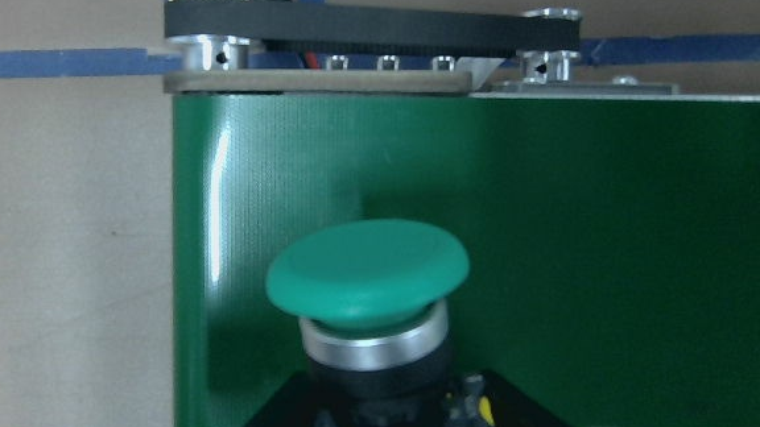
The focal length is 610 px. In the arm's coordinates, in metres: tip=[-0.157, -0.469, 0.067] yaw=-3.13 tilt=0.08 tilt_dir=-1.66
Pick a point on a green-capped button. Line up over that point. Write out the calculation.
Green-capped button: pixel (368, 273)
Going straight down, the gripper lands at: (374, 315)
Error right in the picture: about -0.006 m
Error up in the picture: about 0.039 m
Picture right, in the arm's axes = (cos(yaw), sin(yaw)) = (cos(-3.13), sin(-3.13)) = (-1.000, -0.012)
Picture up, in the arm's axes = (-sin(yaw), cos(yaw)) = (0.012, -1.000)
Move = error right * picture right + error up * picture up = -0.006 * (-1.000, -0.012) + 0.039 * (0.012, -1.000) = (0.006, -0.039) m
New position = tip + move = (-0.157, -0.469) + (0.006, -0.039) = (-0.151, -0.508) m
Distance to move = sqrt(0.006^2 + (-0.039)^2) = 0.039 m
Already lined up (within 0.02 m)? 0.039 >= 0.02, so no
